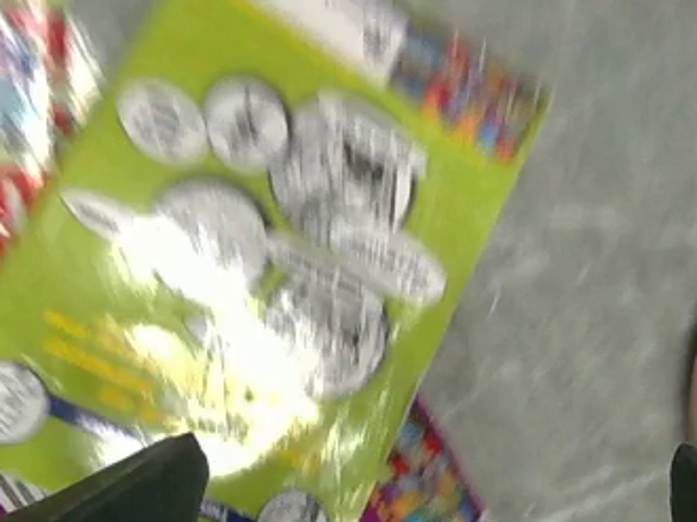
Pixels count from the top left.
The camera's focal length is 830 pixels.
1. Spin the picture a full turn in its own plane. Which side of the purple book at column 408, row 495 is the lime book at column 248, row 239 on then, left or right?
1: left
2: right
1: left
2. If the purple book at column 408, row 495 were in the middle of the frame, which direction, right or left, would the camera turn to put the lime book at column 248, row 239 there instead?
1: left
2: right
1: left
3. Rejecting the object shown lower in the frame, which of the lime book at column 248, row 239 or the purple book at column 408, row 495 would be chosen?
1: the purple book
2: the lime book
2: the lime book
